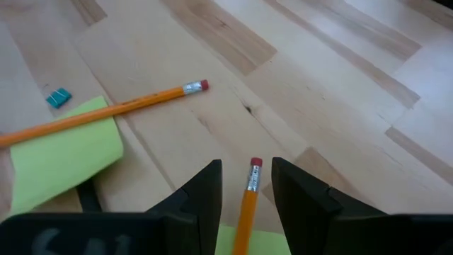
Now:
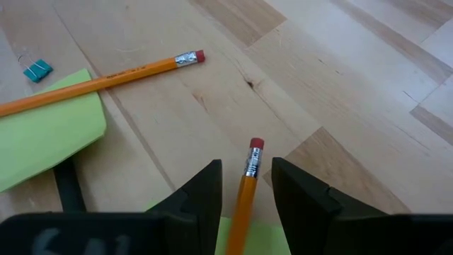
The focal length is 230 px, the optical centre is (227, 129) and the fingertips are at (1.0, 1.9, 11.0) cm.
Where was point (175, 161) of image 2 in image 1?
[184, 178]
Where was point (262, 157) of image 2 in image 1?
[261, 174]
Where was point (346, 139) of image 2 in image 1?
[332, 157]
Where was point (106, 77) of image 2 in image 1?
[121, 104]
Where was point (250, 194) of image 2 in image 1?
[252, 206]
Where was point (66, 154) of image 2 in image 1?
[88, 174]
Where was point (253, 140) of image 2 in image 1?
[253, 159]
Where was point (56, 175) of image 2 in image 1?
[80, 194]
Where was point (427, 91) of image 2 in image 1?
[398, 114]
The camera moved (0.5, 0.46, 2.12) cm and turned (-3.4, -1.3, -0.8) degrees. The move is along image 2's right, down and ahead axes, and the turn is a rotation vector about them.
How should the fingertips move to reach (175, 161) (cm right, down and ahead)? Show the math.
In image 1: (184, 178)
Lens distortion: small
With the camera's turn undone = (184, 178) rotated by (3.4, 1.3, 0.8) degrees = (189, 163)
Parallax in x = 189 - 175 = 14 px
Pixels from centre = 189 - 227 = -38 px
Depth = (focal length * move right - pixels from centre * move ahead) / parallax = (230 * 0.5 - (-38) * 2.12) / 14 = (115 - (-80.56)) / 14 = 195.56 / 14 = 14.0 cm
Right of the camera = (x - centre x) * depth / focal length = (175 - 227) * 14.0 / 230 = -3.2 cm
Down from the camera = (y - centre y) * depth / focal length = (161 - 129) * 14.0 / 230 = 1.9 cm
Offset = (right, down, depth) - fingertips = (-3.2, 1.9, 14.0) - (1.0, 1.9, 11.0) = (-4.2, 0.0, 3.0) cm
Would closing now pinch that exact spot? no
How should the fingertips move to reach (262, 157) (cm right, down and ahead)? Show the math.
In image 1: (261, 174)
Lens distortion: small
With the camera's turn undone = (261, 174) rotated by (3.4, 1.3, 0.8) degrees = (265, 161)
Parallax in y = 161 - 157 = 4 px, too small to triangulate
Estimated depth: about 13.0 cm
Right of the camera = (x - centre x) * depth / focal length = (262 - 227) * 13.0 / 230 = 2.0 cm
Down from the camera = (y - centre y) * depth / focal length = (157 - 129) * 13.0 / 230 = 1.6 cm
Offset = (right, down, depth) - fingertips = (2.0, 1.6, 13.0) - (1.0, 1.9, 11.0) = (1.0, -0.3, 2.0) cm
Would closing now pinch that exact spot? no
